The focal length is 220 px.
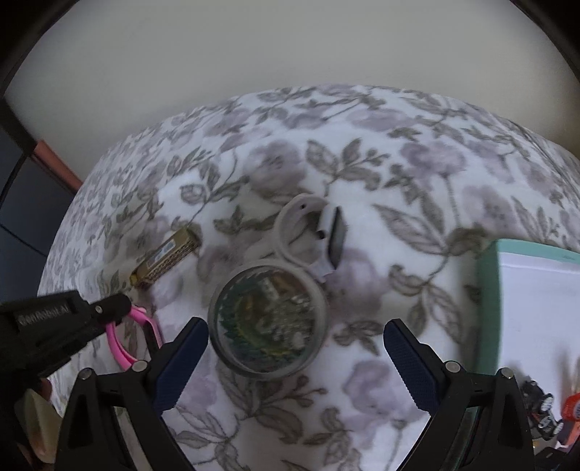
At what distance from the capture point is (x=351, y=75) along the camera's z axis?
24.3 cm

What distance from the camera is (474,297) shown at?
11.6cm

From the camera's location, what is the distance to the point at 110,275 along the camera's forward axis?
21.0cm

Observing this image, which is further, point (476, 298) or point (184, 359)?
point (476, 298)

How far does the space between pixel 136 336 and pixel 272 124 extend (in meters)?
0.28

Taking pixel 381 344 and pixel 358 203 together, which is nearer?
pixel 381 344

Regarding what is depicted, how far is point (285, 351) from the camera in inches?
4.44

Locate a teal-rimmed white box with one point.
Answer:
[536,300]

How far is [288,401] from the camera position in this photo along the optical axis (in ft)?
0.40

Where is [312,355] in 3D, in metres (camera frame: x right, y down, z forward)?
(0.009, 0.051, 0.106)

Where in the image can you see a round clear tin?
[268, 320]

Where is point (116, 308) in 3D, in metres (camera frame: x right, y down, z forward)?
(-0.134, 0.040, 0.125)

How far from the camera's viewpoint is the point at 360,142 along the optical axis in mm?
192

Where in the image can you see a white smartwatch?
[319,235]

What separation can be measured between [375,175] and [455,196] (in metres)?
0.07

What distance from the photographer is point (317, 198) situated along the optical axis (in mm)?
160

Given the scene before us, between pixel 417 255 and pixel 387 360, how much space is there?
0.241 ft

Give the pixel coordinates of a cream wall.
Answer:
(290, 54)

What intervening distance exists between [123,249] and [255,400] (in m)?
0.24

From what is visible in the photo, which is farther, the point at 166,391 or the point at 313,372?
the point at 313,372

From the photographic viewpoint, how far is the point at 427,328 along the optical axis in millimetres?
119
